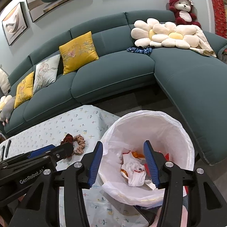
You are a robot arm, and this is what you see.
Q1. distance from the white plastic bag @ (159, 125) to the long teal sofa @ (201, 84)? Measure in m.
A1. 0.378 metres.

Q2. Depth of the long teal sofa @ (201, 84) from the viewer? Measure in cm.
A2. 41.5 centimetres.

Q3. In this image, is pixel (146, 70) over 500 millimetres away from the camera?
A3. Yes.

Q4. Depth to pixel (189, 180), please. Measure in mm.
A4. 55 millimetres.

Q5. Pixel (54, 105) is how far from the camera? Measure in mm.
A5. 865 millimetres.

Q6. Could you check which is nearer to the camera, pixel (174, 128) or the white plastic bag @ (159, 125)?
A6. Pixel (174, 128).

